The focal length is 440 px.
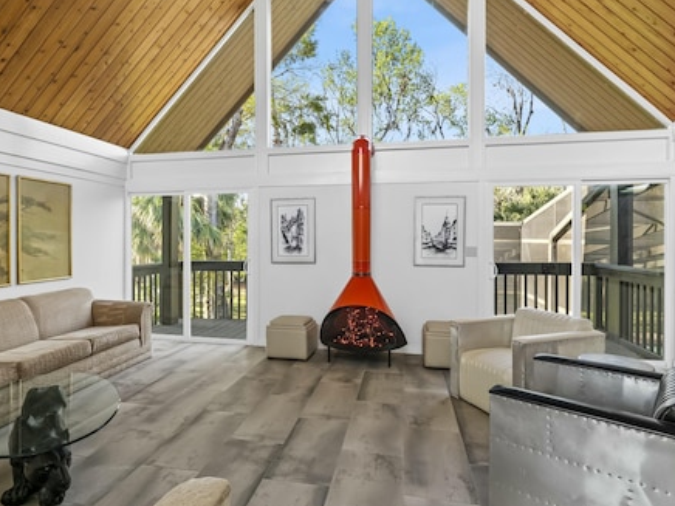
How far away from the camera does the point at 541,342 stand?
307 cm

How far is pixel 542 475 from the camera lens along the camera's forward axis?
1899mm

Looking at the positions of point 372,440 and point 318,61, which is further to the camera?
point 318,61

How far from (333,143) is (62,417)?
13.0 feet

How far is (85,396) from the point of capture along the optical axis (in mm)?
2651

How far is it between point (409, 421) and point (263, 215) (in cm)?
307

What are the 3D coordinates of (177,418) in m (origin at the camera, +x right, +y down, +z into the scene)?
(-1.17, 1.20, 3.23)

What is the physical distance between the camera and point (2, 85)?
150 inches

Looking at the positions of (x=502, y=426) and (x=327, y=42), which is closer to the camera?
(x=502, y=426)

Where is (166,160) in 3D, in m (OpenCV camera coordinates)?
(-2.24, -1.22, 5.68)

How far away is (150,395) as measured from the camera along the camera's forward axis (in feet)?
12.2

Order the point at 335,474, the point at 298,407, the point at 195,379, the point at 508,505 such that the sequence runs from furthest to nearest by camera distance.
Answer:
the point at 195,379 → the point at 298,407 → the point at 335,474 → the point at 508,505

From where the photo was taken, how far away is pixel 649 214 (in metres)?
4.75

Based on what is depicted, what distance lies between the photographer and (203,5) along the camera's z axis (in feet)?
15.7

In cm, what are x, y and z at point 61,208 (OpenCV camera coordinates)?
(-306, -50, 478)

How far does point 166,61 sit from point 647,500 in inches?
217

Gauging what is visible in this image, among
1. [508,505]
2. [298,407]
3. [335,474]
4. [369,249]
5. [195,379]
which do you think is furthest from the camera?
[369,249]

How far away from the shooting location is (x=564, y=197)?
4.90 m

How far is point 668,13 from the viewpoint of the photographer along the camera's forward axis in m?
3.54

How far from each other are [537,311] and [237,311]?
3465 millimetres

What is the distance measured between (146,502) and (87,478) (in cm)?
47

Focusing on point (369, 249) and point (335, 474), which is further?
point (369, 249)

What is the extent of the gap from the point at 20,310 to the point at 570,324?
4692 mm
